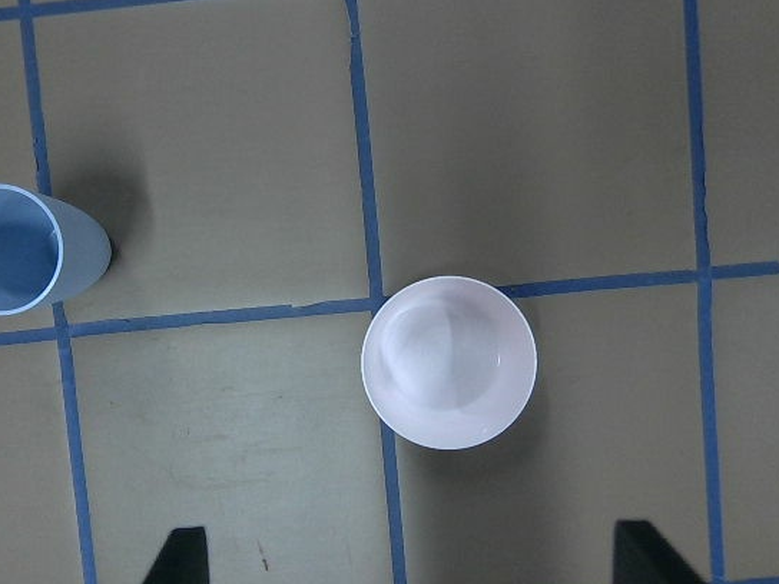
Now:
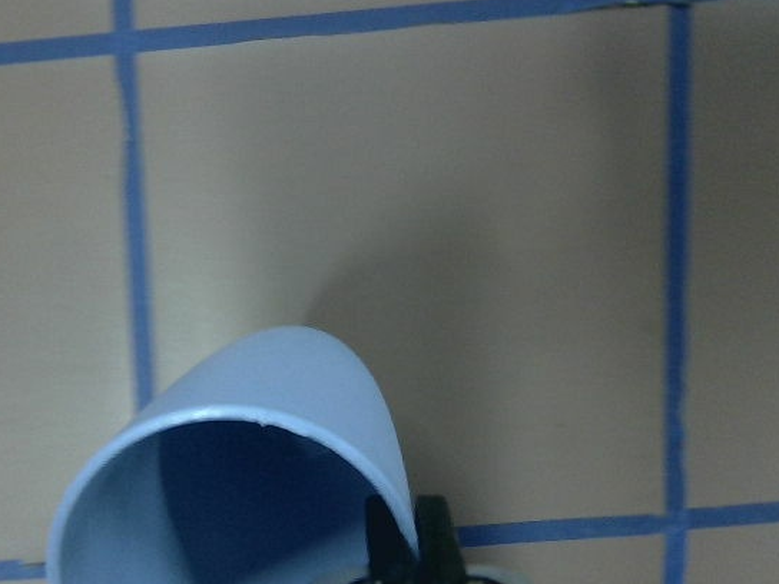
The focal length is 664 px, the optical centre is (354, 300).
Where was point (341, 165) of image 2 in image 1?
[486, 49]
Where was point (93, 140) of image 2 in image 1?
[330, 38]
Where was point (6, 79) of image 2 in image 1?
[275, 0]
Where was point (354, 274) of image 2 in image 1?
[495, 118]
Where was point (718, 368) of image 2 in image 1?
[728, 172]
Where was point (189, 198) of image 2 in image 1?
[390, 72]
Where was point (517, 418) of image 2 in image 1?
[600, 208]
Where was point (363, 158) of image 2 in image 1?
[500, 44]
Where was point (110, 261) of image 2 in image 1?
[340, 114]
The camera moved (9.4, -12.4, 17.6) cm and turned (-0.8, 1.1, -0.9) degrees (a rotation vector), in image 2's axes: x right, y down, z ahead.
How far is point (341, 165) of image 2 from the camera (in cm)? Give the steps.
Same point in image 1: (486, 49)
Lens distortion: small
Without the rotation = (486, 49) rotated by (0.8, -1.1, 0.9) degrees = (477, 41)
Shift in x = 477 - 341 = 136 px
Pixels from centre = 477 - 354 = 123 px
Depth = (focal length * move right - pixels from centre * move ahead) / shift = (664 * 9.4 - 123 * 17.6) / 136 = (6241.6 - 2164.8) / 136 = 4076.8 / 136 = 30.0 cm
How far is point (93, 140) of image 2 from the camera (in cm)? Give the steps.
Same point in image 1: (330, 38)
Lens distortion: small
Without the rotation = (330, 38) rotated by (0.8, -1.1, 0.9) degrees = (321, 27)
Shift in x = 321 - 93 = 228 px
Pixels from centre = 321 - 354 = -33 px
Depth = (focal length * move right - pixels from centre * move ahead) / shift = (664 * 9.4 - (-33) * 17.6) / 228 = (6241.6 - (-580.8)) / 228 = 6822.4 / 228 = 29.9 cm
